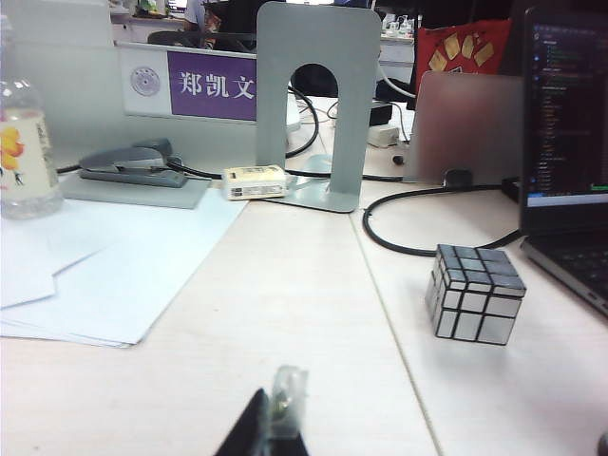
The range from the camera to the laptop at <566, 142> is 452 millimeters.
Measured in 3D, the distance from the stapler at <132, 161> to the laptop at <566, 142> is 504 millimeters.
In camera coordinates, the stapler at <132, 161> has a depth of 553 millimeters.
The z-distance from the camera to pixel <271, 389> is 289 millimeters.
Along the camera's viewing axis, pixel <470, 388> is 308 millimeters out.
